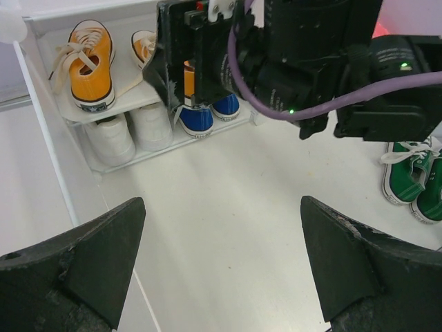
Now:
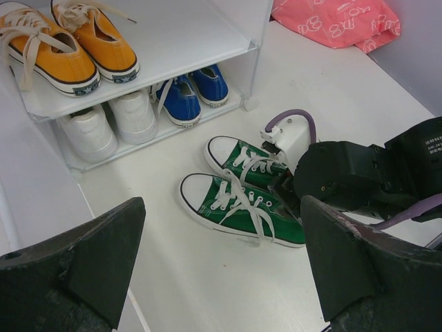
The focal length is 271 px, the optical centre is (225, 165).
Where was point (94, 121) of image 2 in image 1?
[117, 127]
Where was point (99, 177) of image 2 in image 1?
[117, 179]
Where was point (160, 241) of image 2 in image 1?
[170, 241]
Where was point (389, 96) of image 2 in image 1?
hidden
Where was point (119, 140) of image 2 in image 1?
[137, 146]
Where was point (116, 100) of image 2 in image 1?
[138, 110]
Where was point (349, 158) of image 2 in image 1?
moved
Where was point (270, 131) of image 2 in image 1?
moved
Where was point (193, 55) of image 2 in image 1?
hidden
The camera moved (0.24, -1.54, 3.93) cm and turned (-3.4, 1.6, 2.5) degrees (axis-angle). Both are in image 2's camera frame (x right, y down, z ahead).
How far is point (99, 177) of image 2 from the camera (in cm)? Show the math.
Match in image 1: (117, 179)
Lens distortion: small
Without the rotation = (117, 179) rotated by (3.4, -1.6, -2.5) degrees = (109, 168)
Shift in x = 109 − 99 = 10 px
Pixels from centre = 109 − 225 = -116 px
Depth = (focal length × move right − pixels from centre × move ahead) ÷ shift = (271 × 0.24 − (-116) × 3.93) ÷ 10 = (65.04 − (-455.88)) ÷ 10 = 520.92 ÷ 10 = 52.1 cm
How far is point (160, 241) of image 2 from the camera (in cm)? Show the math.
Match in image 1: (170, 241)
Lens distortion: small
Without the rotation = (170, 241) rotated by (3.4, -1.6, -2.5) degrees = (166, 227)
Shift in y = 227 − 241 = -14 px
Pixels from centre = 227 − 165 = 62 px
Depth = (focal length × move down − pixels from centre × move ahead) ÷ shift = (271 × (-1.54) − 62 × 3.93) ÷ (-14) = (-417.34 − 243.66) ÷ (-14) = -661 ÷ (-14) = 47.2 cm
